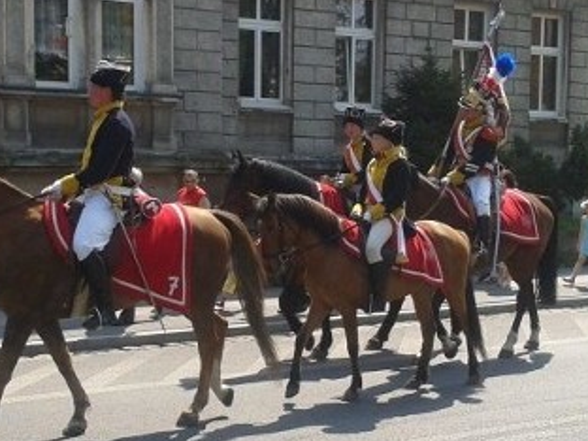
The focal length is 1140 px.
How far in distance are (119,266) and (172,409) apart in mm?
1626

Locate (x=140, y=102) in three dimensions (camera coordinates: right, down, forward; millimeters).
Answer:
(-2683, -2059, 19776)

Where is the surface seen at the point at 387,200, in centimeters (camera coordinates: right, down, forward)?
(83, -18, 1022)

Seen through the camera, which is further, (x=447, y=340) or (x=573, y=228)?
(x=573, y=228)

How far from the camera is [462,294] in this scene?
1113 centimetres

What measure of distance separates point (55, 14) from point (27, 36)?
0.87m

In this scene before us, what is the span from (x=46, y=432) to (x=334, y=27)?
16495 millimetres

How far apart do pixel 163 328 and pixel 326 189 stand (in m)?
3.09

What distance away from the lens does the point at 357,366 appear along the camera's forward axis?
9870 mm

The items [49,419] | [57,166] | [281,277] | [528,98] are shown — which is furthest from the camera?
[528,98]

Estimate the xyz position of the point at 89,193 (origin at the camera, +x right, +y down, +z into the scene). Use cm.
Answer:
(-153, -21, 848)

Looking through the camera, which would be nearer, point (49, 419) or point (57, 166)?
point (49, 419)

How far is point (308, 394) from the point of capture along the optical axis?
402 inches

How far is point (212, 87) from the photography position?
849 inches

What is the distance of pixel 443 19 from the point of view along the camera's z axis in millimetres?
25594

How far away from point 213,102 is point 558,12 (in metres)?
10.7

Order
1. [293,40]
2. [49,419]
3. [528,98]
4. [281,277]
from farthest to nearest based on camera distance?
[528,98]
[293,40]
[281,277]
[49,419]

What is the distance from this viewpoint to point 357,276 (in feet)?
32.7

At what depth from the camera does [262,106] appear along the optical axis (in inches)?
910

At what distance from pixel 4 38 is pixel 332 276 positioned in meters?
10.5

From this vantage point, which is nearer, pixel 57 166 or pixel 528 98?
pixel 57 166

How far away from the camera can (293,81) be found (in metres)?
23.4

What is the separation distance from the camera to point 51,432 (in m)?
8.59
